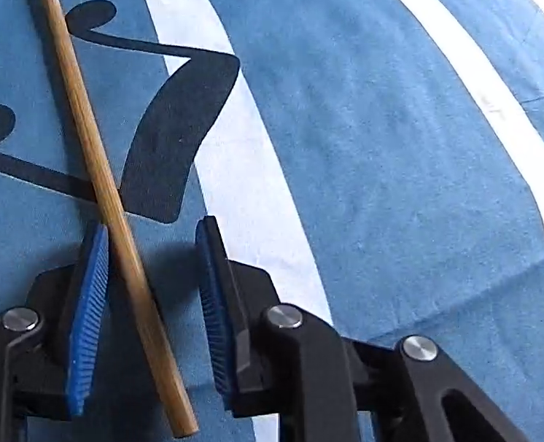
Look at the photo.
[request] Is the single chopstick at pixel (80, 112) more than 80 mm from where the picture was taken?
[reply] Yes
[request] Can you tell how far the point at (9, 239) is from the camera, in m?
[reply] Maybe 0.121 m.
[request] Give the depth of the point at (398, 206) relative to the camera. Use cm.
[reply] Depth: 15.5 cm.
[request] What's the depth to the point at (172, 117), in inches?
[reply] The point at (172, 117) sits about 6.0 in away.
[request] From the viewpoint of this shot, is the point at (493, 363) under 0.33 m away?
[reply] Yes
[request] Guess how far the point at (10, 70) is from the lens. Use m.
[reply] 0.146 m or so.
